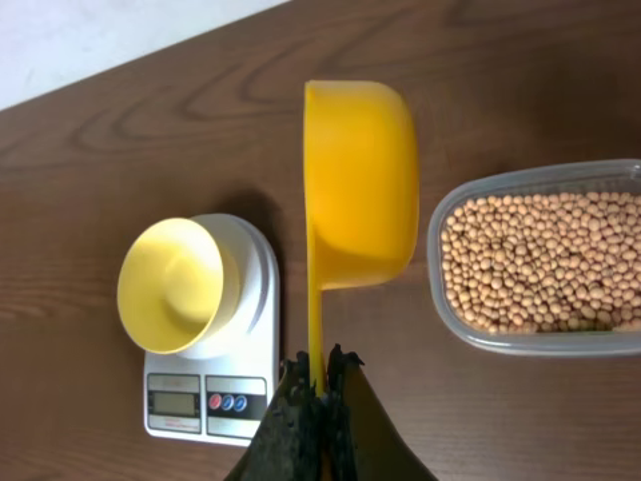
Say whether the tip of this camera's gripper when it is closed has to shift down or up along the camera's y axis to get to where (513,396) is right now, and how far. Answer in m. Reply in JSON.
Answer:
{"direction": "down", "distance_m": 0.084}

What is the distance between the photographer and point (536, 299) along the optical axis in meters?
0.288

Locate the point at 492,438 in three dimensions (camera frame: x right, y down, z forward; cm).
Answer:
(13.0, 15.0, 33.0)

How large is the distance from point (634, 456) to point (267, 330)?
28.7 centimetres

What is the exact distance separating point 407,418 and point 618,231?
0.685ft

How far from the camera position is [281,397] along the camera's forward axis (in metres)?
0.081

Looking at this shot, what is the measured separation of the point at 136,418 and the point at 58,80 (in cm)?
50.4

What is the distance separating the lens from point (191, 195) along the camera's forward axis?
19.65 inches

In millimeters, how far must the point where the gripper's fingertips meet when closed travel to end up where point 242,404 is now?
330

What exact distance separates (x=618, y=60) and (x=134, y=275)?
1.512ft

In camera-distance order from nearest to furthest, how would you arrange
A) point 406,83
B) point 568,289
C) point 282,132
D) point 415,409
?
point 568,289 < point 415,409 < point 406,83 < point 282,132

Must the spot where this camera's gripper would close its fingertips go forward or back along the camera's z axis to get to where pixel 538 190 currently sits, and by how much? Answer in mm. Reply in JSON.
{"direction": "forward", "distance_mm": 204}

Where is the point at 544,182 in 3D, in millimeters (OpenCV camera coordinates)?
(150, -39, 292)

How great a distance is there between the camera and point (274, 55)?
0.498 meters

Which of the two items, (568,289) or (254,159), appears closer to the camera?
(568,289)

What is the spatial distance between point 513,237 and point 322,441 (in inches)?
10.65

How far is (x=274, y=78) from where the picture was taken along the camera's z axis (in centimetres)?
49.0

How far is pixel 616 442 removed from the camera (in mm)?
301

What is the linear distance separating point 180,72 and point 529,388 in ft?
1.710

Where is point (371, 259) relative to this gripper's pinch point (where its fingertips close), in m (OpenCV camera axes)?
(0.014, -0.030, 0.003)

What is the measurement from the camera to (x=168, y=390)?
0.428 meters

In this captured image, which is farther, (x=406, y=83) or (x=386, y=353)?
(x=406, y=83)

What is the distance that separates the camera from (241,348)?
0.403m

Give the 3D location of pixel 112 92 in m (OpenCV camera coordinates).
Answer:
(-0.292, -0.208, 0.598)

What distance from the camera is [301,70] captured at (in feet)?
1.569

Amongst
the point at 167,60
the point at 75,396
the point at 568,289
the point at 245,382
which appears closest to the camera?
the point at 568,289

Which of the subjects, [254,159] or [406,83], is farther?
[254,159]
